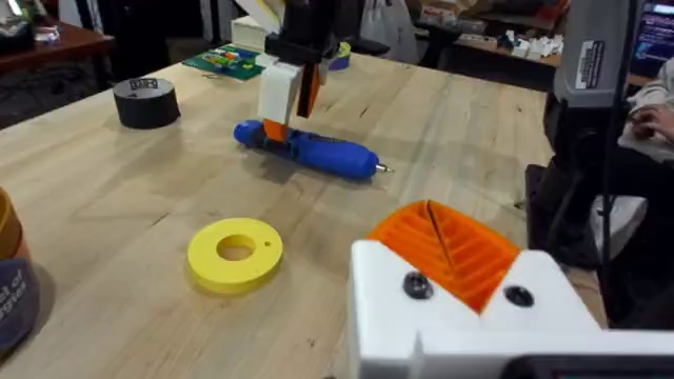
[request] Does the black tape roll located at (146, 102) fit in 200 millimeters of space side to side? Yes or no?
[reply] Yes.
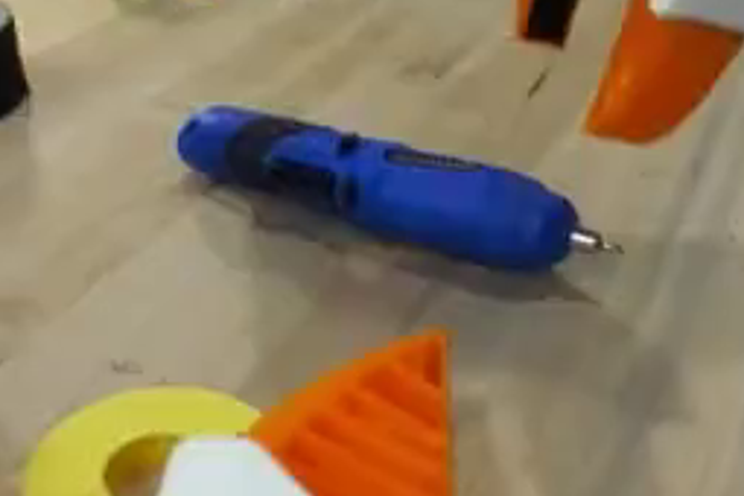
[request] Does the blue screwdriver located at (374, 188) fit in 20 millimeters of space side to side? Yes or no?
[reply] No.
